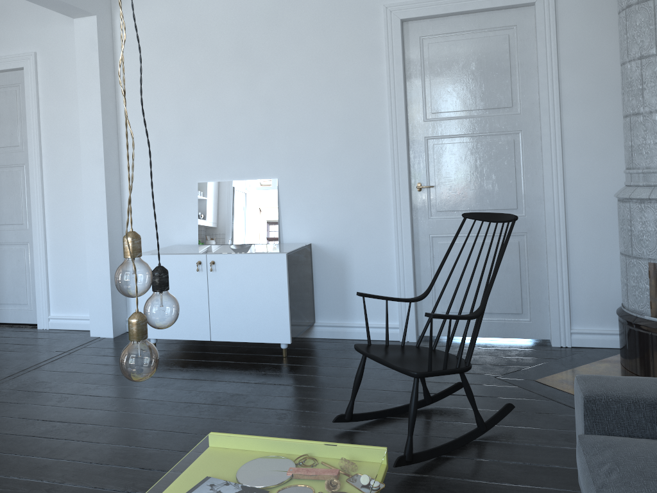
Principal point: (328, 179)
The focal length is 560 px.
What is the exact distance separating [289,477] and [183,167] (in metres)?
6.30

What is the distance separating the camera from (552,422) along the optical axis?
2721mm

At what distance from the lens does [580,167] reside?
381 cm

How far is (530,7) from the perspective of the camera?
3.93m

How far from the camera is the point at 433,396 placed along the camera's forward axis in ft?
9.75

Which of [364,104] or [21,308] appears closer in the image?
[364,104]

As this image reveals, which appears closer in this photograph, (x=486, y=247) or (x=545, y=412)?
(x=545, y=412)

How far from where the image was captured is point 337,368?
3.63 meters

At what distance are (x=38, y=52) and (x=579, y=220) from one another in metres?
4.67

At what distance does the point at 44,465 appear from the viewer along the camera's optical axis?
2551mm

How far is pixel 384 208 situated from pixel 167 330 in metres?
1.81

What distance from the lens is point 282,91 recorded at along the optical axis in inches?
173

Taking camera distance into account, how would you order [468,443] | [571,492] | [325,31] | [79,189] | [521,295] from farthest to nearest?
[79,189] > [325,31] > [521,295] > [468,443] > [571,492]

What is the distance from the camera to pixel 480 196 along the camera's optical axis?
4.04m

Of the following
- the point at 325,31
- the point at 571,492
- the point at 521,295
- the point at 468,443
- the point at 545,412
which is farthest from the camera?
the point at 325,31

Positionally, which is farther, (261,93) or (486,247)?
(261,93)

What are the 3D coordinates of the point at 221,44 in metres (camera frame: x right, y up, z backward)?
(-0.86, 1.08, -4.54)

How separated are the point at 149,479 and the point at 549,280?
2.76m

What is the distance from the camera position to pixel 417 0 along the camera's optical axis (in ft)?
13.3

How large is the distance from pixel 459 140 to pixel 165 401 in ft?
8.46

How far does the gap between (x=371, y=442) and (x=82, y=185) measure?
3.51 m

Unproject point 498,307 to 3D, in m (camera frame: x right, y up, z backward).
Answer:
(1.21, -0.92, -4.03)

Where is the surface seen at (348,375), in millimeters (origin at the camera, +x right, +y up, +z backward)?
(125, -1216, -3504)
